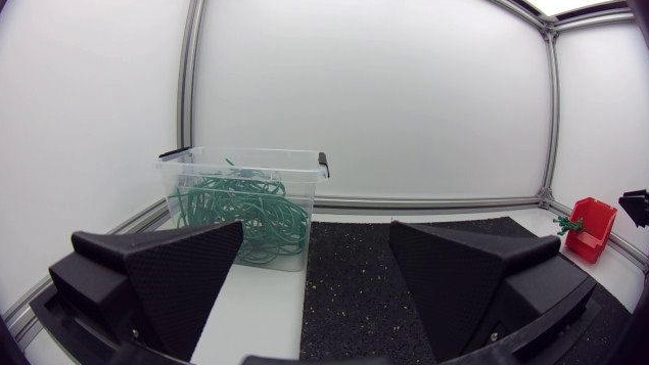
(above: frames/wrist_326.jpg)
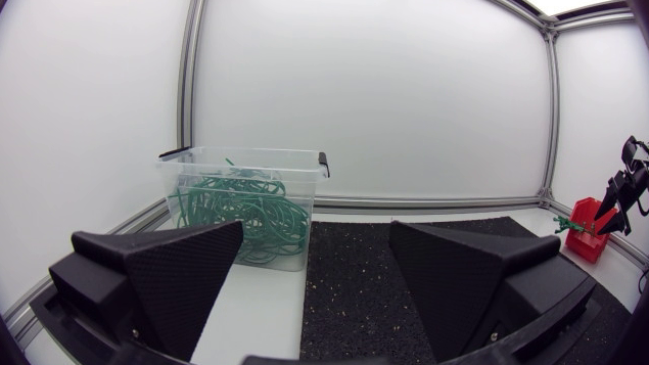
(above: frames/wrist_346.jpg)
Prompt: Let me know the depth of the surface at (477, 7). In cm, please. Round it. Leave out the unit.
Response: 49

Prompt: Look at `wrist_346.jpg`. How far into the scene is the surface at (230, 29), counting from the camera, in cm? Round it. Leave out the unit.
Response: 51

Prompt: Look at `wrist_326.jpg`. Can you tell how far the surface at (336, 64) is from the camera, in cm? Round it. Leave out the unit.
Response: 55

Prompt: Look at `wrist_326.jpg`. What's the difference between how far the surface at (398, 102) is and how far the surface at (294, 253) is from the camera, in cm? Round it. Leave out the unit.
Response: 24

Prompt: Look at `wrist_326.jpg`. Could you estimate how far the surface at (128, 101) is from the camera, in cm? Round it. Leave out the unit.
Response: 33

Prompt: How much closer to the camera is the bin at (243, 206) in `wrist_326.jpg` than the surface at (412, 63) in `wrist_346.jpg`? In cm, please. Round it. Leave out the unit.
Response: 24

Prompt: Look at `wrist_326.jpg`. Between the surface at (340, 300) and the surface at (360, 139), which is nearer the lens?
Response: surface at (340, 300)

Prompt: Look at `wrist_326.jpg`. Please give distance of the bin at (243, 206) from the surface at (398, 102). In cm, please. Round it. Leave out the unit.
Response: 49

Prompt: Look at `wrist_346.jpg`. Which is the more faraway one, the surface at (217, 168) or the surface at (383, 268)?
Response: surface at (383, 268)

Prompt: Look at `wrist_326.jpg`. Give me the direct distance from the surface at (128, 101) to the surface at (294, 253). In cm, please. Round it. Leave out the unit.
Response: 45

